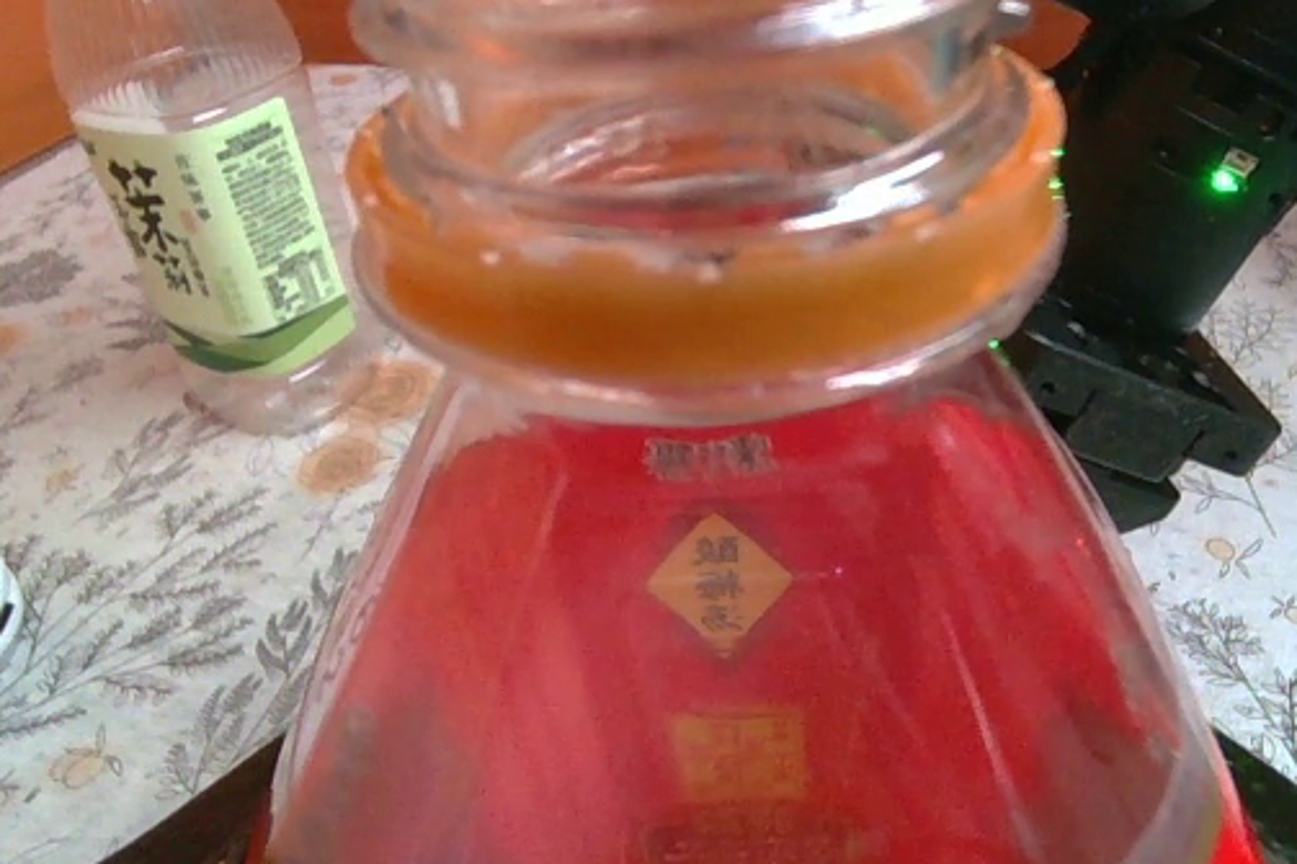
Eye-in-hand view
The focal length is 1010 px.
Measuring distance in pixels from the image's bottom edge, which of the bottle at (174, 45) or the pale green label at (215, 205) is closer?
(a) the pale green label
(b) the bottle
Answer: (a)
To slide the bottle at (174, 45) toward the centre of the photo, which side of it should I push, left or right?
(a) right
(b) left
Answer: (b)
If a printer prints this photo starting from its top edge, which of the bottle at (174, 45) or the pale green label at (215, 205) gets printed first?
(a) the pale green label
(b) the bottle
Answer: (b)
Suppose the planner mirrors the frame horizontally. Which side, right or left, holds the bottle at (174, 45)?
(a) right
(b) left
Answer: (a)
